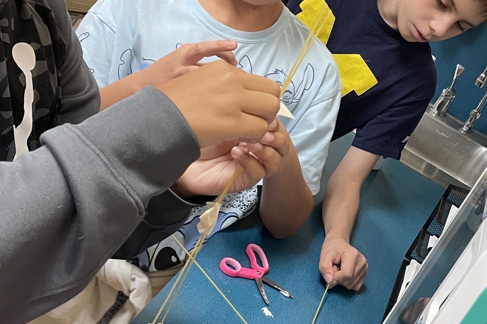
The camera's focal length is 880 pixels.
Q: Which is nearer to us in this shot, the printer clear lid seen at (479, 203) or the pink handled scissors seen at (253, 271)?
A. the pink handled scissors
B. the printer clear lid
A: B
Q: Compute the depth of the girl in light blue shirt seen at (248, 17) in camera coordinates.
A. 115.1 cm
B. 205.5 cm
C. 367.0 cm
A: A
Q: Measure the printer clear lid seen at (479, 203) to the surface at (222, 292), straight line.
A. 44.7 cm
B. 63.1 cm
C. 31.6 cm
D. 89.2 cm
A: C
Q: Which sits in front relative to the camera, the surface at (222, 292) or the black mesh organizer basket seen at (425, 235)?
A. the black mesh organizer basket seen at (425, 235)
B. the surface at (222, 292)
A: B
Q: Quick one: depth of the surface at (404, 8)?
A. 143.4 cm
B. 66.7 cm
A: A
